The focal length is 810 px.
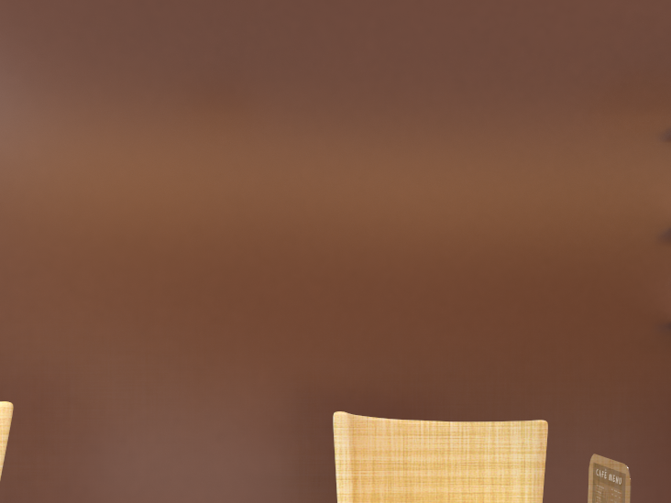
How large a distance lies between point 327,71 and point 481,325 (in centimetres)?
131

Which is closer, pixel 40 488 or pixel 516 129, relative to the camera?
pixel 40 488

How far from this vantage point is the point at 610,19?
12.2 ft

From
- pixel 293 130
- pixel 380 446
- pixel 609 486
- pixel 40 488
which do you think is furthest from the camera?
pixel 293 130

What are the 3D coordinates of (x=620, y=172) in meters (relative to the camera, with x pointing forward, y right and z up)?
(3.64, 1.24, 0.34)

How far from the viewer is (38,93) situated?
134 inches

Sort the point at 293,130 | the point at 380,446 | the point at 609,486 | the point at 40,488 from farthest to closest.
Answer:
1. the point at 293,130
2. the point at 40,488
3. the point at 380,446
4. the point at 609,486

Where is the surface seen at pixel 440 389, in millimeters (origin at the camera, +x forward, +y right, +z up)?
(3534, 454, -601)

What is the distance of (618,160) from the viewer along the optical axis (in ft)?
12.0

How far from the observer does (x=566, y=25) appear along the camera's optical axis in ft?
12.2

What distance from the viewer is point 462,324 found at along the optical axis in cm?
357

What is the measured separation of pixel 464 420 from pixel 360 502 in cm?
108

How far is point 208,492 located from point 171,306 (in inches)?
31.6

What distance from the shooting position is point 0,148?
3.33 meters

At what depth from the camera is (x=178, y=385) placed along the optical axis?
3393 mm

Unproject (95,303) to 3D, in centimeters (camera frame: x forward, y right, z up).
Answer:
(336, -101, -22)

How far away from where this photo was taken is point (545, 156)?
3.67 metres

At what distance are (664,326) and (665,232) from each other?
41cm

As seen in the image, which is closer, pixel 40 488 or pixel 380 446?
pixel 380 446

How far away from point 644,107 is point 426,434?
1857mm

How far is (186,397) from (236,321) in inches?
15.2

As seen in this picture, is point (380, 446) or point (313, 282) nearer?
point (380, 446)

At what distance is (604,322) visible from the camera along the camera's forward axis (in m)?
3.57
